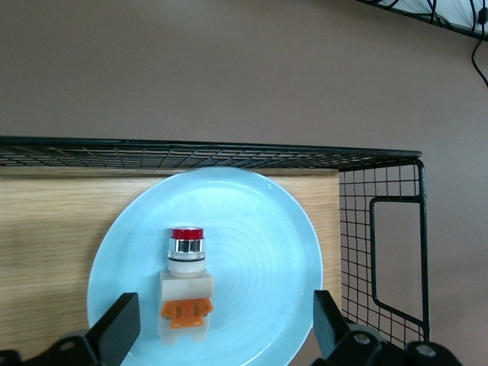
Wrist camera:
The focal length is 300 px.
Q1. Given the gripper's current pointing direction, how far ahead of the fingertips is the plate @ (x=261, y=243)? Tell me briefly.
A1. The plate @ (x=261, y=243) lies ahead of the gripper tips, along the gripper axis, by 9.0cm.

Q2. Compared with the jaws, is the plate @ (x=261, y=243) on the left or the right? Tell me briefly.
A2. In this image, the plate @ (x=261, y=243) sits on the gripper's right.

